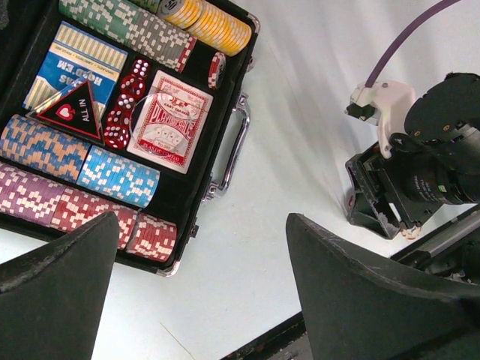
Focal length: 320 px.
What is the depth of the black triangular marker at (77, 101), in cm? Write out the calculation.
True size ≈ 4.7 cm
Edge pixels: (68, 128), (85, 81)
Apparent size = √((85 − 68)² + (128 − 81)²) = 50 px
Depth = focal length × true size ÷ apparent size = 320 × 4.7 ÷ 50 = 30.1 cm
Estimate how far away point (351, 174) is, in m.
0.361
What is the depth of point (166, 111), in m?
0.327
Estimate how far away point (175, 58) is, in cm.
32.2
